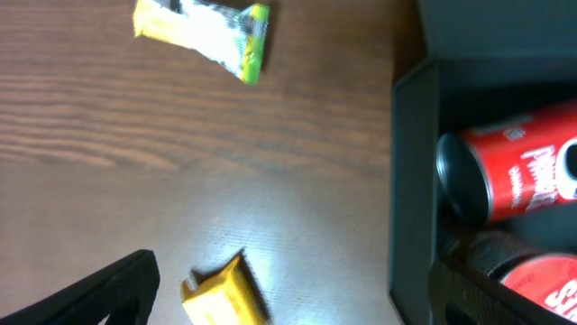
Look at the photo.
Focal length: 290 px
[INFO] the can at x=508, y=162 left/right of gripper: right
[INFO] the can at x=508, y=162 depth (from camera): 7 inches
